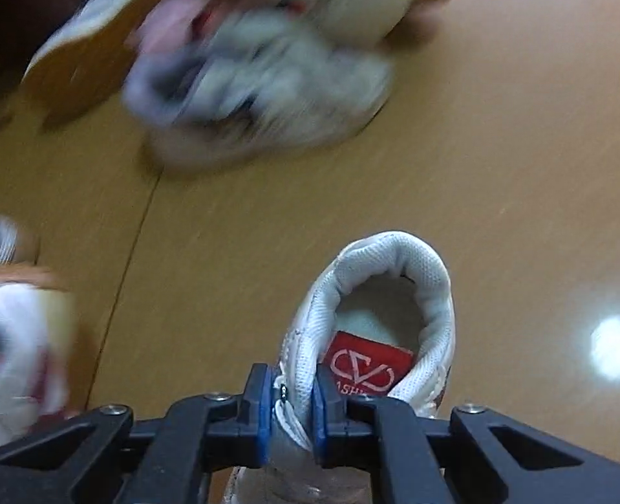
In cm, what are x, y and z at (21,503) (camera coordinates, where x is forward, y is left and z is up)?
(5.1, 3.9, -3.5)

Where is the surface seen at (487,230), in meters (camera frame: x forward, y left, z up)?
(0.262, -0.101, 0.013)

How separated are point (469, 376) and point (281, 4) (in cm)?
23.8

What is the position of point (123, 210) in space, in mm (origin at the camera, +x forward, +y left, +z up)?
(341, 140, 32)

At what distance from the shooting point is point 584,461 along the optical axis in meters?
0.07

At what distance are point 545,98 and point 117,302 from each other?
0.32m

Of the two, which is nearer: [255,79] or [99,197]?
[255,79]

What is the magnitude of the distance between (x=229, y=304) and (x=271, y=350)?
4.1cm

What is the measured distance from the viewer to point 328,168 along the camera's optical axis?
0.30 m

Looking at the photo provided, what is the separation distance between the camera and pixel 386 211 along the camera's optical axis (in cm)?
28.3

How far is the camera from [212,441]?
0.09 meters

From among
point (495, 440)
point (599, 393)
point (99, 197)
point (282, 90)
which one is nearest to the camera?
point (495, 440)

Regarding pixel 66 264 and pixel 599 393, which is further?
pixel 66 264

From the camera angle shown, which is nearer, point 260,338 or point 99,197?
point 260,338

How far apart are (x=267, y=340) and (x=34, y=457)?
0.21m

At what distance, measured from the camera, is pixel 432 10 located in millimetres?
330

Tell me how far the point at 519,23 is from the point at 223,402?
33.9 cm

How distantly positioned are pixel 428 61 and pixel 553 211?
13.7 cm

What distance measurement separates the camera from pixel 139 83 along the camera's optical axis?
0.29m

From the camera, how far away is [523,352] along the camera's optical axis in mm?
233

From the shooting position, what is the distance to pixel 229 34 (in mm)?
269

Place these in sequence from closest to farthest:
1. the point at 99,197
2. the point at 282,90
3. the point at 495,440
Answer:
the point at 495,440 < the point at 282,90 < the point at 99,197

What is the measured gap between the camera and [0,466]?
0.191 ft
